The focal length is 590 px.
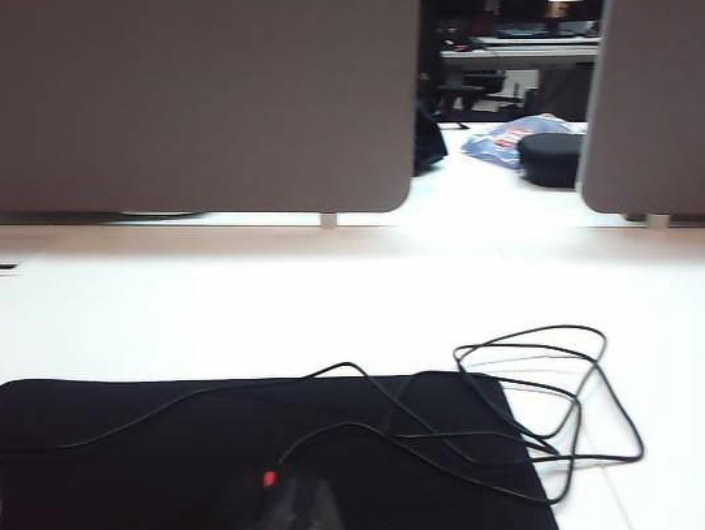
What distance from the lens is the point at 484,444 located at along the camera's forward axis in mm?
356

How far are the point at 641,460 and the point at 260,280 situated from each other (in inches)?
14.79

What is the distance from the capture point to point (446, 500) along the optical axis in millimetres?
316

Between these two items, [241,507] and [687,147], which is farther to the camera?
[687,147]

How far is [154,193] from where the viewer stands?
2.371ft

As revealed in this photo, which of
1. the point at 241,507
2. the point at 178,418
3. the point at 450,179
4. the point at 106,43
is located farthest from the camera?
the point at 450,179

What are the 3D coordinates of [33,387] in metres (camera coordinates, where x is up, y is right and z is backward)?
(-0.086, -0.225, -0.423)

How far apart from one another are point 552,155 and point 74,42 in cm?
63.3

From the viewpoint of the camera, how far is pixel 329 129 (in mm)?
680

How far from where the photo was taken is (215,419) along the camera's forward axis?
38.4 centimetres

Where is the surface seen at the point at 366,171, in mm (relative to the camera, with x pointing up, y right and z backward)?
(111, 16, -700)

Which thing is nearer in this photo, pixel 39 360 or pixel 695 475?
pixel 695 475

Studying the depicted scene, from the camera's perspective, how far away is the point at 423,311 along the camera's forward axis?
526mm

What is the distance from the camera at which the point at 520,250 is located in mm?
657

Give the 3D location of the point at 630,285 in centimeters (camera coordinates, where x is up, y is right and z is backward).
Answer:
(-2.0, 26.9, -56.9)

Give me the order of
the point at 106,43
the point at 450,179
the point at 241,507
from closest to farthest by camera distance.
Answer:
the point at 241,507, the point at 106,43, the point at 450,179

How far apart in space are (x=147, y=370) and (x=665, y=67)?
0.59 metres

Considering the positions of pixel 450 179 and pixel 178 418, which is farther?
pixel 450 179

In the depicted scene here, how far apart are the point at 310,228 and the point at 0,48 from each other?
0.39 metres

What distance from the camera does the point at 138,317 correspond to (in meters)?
0.53

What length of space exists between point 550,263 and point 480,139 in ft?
1.83

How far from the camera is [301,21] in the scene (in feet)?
2.06

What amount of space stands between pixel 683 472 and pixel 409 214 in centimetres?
49.6
